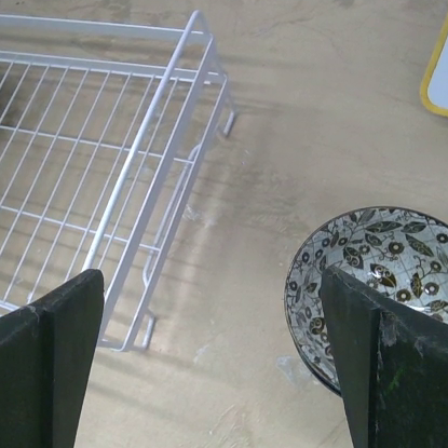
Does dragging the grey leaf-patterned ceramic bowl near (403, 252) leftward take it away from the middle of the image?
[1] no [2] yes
[1]
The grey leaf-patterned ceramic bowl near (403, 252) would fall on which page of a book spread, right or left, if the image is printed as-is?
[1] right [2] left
[1]
